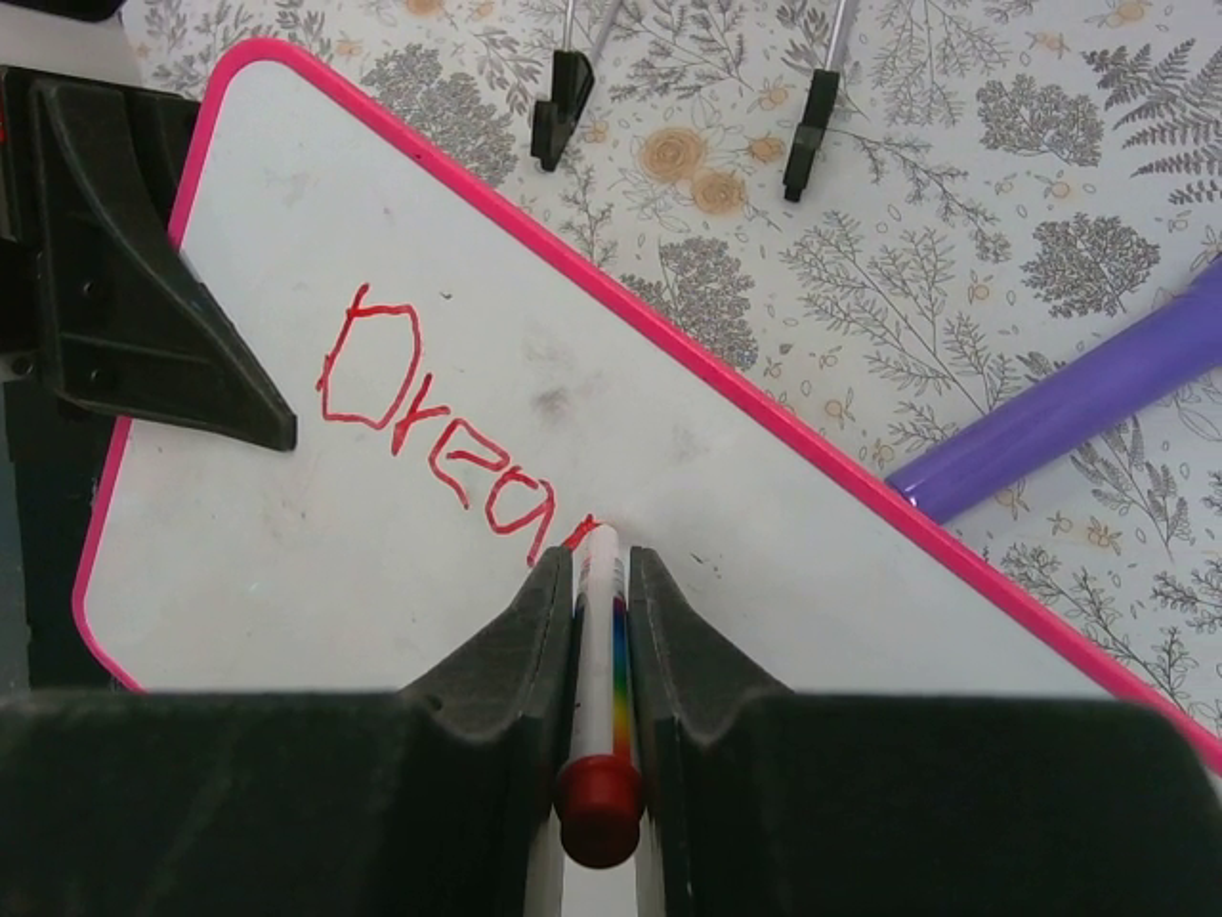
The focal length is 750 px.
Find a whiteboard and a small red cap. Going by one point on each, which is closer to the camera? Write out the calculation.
Whiteboard: pixel (333, 564), depth ≈ 25.3 cm
Small red cap: pixel (600, 807), depth ≈ 8.3 cm
Compare the depths: 8.3 < 25.3
Closer to the camera: small red cap
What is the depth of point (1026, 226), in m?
0.39
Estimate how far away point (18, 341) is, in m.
0.24
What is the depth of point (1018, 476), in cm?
32.7
